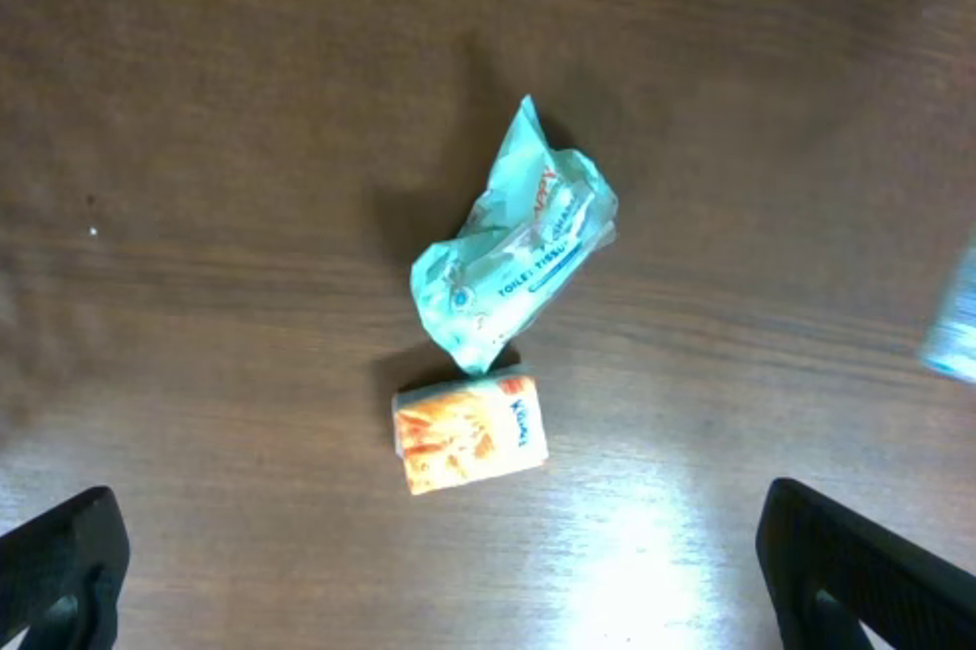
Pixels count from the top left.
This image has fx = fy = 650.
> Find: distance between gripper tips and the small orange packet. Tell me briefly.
My estimate: 24.1 centimeters.
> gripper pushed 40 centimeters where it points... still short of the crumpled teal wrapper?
No.
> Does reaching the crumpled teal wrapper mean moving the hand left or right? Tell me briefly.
Right, as far as I can tell.
